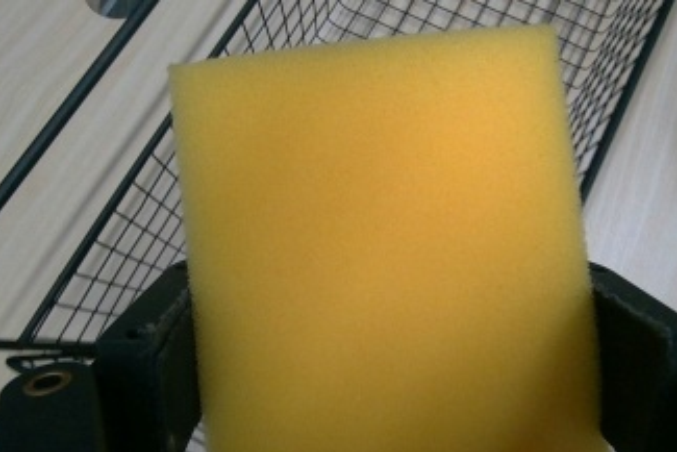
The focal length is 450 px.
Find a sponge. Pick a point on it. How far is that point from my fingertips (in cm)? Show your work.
Where the fingertips would meet: pixel (382, 280), depth ≈ 11.4 cm
Sponge: pixel (382, 271), depth ≈ 7.1 cm
Ahead = object depth − fingertip depth = 7.1 − 11.4 = -4.3 cm
Right of the fingertips ≈ -0.4 cm
Down from the fingertips ≈ -0.4 cm
Total distance = √(ahead² + right² + down²) = √((-4.3)² + (-0.4)² + (-0.4)²) = 4.3 cm
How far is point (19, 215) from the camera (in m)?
0.239
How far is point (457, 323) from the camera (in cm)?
7.2
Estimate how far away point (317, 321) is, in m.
0.072
